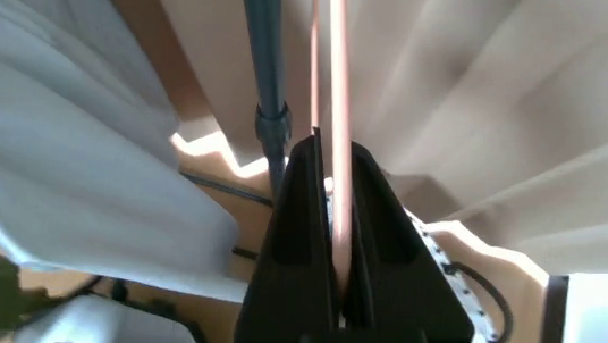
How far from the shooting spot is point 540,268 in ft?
3.515

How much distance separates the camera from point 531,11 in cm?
37.6

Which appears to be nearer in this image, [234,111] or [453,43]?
[453,43]

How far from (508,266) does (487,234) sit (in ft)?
0.566

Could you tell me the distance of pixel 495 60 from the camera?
0.451 m

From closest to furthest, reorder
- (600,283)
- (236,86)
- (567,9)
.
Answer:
(567,9)
(236,86)
(600,283)

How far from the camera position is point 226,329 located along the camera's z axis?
101.5cm

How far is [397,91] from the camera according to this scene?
588 mm

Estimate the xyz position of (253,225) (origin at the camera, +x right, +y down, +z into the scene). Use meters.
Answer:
(-0.150, 0.162, 1.106)

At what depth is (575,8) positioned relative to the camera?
35.5cm

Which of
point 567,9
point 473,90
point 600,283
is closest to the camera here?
point 567,9

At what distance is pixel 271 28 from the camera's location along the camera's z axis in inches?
7.03

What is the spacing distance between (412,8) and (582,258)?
31.60 inches

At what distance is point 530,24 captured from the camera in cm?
38.9

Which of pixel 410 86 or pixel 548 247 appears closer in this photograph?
pixel 410 86

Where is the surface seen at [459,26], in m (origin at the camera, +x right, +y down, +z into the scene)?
(0.181, -0.168, 0.425)

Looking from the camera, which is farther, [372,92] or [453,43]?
[372,92]

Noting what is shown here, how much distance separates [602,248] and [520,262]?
12.97 inches

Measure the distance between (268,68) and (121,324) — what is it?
0.726 m

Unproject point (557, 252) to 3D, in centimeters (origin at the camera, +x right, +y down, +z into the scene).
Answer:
(62.8, 20.1, 91.1)

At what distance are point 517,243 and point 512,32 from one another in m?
0.736

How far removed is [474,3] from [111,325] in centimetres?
81.4

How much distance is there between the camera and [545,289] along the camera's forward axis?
42.33 inches
